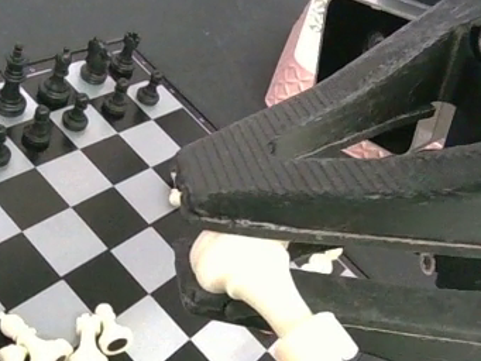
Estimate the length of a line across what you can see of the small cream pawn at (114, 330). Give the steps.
True size ≈ 2.3 cm
Endpoints: (111, 305), (117, 353)
Size in the image = √((117 - 111)² + (353 - 305)²) = 48 px
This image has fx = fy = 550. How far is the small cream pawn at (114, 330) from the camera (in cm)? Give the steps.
Depth = focal length · true size / size in the image = 550 · 2.3 / 48 = 26.4 cm
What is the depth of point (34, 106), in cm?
33.4
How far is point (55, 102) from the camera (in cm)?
33.9
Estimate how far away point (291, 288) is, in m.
0.09
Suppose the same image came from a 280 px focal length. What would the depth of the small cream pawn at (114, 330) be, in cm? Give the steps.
Depth = focal length · true size / size in the image = 280 · 2.3 / 48 = 13.4 cm
